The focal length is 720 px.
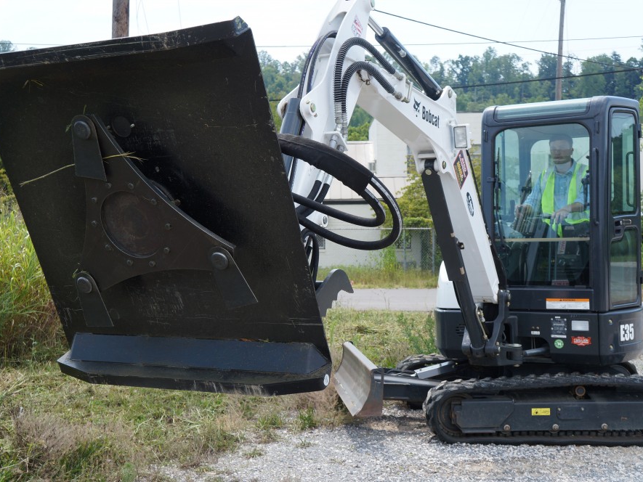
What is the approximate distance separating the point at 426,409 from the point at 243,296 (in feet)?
10.1

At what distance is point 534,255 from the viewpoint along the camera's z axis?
5.82m

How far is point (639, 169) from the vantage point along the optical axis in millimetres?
5951

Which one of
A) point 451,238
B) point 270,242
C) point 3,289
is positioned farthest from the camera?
point 3,289

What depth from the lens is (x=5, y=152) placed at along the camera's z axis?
9.62 ft

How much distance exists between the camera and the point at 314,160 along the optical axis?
9.86 feet

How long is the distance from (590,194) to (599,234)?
0.32 meters

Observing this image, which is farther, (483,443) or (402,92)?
(483,443)

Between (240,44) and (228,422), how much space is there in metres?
3.53

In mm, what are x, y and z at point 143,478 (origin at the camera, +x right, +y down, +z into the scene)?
(-1053, 1407, 4281)

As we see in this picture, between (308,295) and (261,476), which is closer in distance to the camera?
(308,295)

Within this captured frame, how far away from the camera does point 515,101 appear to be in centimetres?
6694

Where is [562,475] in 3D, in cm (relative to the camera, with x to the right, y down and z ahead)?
(155, 151, 466)

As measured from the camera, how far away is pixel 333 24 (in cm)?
401

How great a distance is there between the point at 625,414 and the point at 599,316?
2.47 feet

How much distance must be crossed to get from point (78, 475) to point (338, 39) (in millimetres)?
2851

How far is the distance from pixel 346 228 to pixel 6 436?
18.6m

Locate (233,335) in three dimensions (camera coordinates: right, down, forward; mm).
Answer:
(-365, 391, 3008)

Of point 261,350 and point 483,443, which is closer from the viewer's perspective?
point 261,350

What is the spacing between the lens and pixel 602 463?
4972 millimetres

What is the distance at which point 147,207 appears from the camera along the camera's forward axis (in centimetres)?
274

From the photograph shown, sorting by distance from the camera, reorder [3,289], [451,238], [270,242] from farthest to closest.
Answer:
1. [3,289]
2. [451,238]
3. [270,242]

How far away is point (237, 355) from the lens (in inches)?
116
